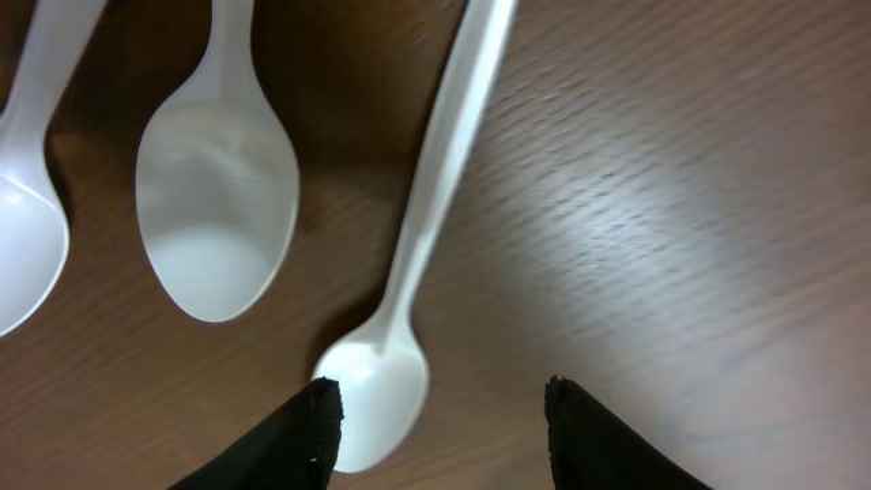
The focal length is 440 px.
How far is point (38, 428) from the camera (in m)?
0.159
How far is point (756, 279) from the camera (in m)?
0.150
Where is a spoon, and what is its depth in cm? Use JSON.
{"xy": [215, 164], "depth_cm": 11.2}
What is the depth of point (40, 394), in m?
0.151
